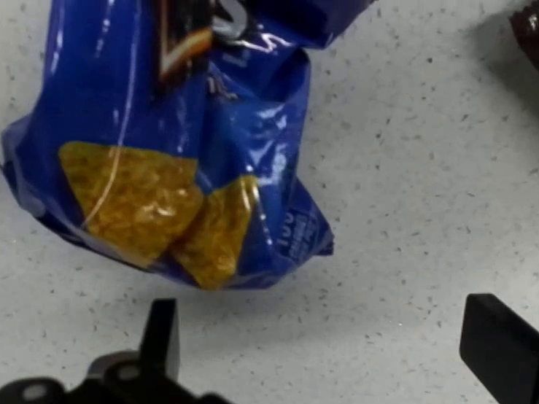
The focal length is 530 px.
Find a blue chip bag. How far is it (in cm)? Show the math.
Location: (152, 148)
Edge pixels: (3, 144), (299, 144)
Span in the image = 299 − 3 = 296 px
Real span ≈ 8.0 cm
Depth = focal length × real span / span in the image = 530 × 8.0 / 296 = 14.3 cm
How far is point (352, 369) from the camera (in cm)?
25.7
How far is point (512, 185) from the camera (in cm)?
21.0
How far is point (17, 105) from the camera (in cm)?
19.7
